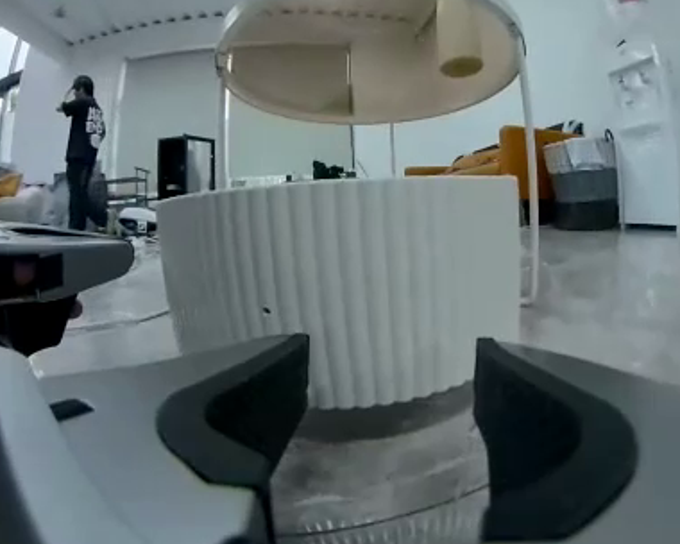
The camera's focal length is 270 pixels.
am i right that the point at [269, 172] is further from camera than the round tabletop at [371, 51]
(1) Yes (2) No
1
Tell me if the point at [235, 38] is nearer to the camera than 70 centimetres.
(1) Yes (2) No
1
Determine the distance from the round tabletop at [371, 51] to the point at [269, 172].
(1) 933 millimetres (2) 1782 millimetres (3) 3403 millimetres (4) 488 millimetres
3
